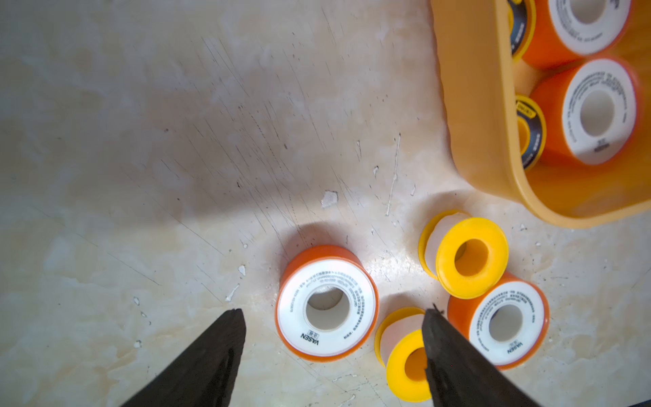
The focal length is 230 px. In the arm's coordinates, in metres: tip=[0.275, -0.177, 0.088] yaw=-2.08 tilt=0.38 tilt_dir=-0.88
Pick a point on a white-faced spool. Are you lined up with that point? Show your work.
White-faced spool: pixel (327, 304)
Going straight down, the gripper lands at: (316, 271)
Offset right in the image ~ 0.010 m
Offset up in the image ~ -0.036 m
Image right, in the arm's axes = (cos(yaw), sin(yaw)) = (cos(-2.08), sin(-2.08)) = (-0.487, -0.873)
Image up, in the arm's axes = (-sin(yaw), cos(yaw)) = (0.873, -0.487)
Move = offset right * image right + offset up * image up = 0.010 * (-0.487, -0.873) + (-0.036) * (0.873, -0.487) = (-0.036, 0.009) m
Target = tip + move = (0.275, -0.177) + (-0.036, 0.009) = (0.239, -0.168) m
Distance to move = sqrt((-0.036)**2 + 0.009**2) = 0.037 m
Lined up (within 0.02 m)? 0.037 >= 0.02, so no
